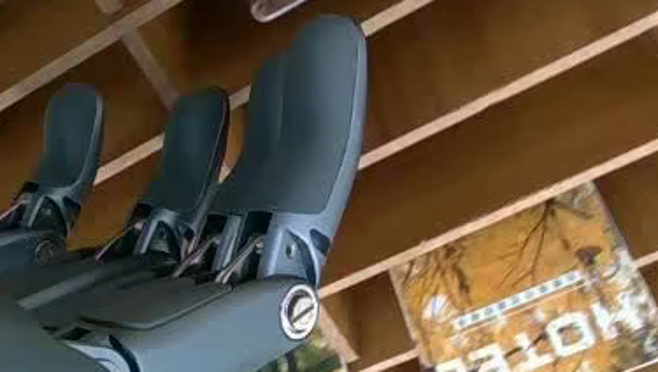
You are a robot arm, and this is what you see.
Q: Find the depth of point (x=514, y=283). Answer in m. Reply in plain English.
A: That's 0.196 meters.
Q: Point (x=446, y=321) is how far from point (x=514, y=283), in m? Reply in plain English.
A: About 0.020 meters apart.
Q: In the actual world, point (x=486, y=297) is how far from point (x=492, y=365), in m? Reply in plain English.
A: Somewhere around 0.016 meters.
